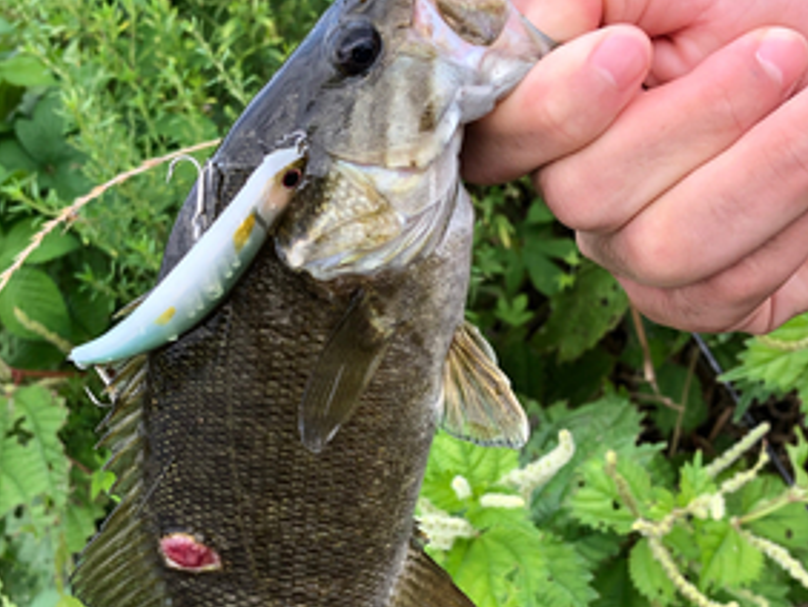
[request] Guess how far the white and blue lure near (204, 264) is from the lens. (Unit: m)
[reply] Maybe 0.239 meters.
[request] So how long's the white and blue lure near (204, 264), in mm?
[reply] Around 65 millimeters, longest side.
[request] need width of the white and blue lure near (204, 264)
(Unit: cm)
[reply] That'd be about 1.2 centimeters.
